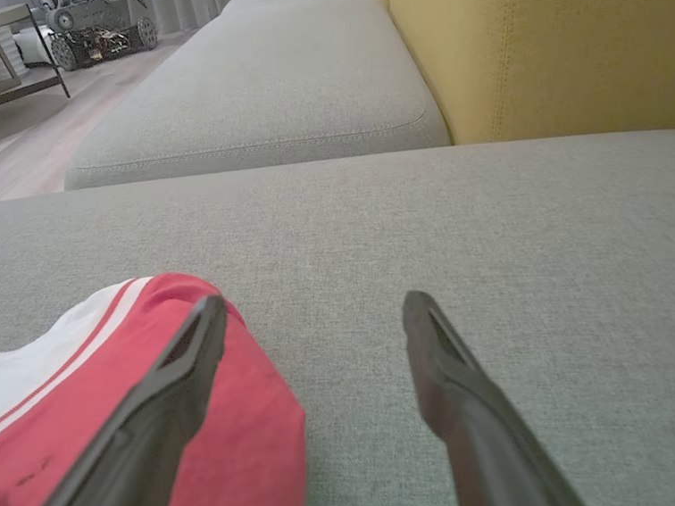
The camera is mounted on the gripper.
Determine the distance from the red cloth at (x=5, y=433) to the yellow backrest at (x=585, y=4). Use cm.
approximately 54.4 cm
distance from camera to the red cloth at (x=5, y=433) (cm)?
approximately 15.2 cm
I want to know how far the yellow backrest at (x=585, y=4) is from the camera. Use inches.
approximately 17.0 in
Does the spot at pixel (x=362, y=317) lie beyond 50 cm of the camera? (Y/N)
N
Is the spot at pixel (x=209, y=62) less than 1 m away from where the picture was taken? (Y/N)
Y
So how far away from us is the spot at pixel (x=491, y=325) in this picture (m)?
approximately 0.224 m
